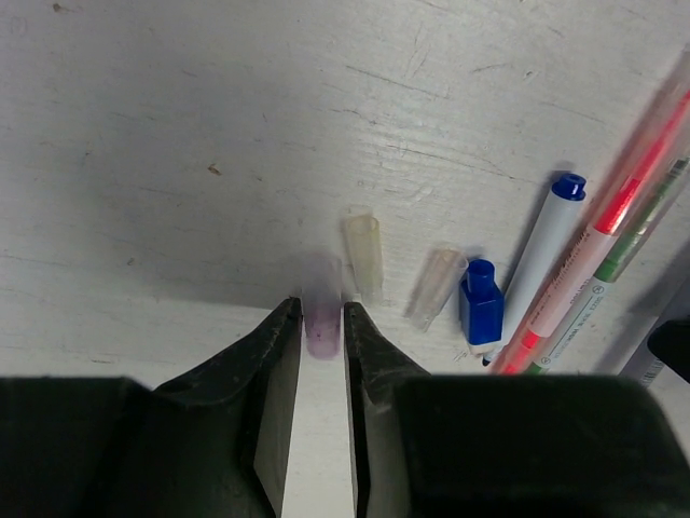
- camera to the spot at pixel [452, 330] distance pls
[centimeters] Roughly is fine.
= 17
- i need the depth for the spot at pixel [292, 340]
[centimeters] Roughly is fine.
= 14
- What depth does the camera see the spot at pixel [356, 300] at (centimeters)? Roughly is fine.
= 15
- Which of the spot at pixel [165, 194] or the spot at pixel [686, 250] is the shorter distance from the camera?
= spot at pixel [165, 194]
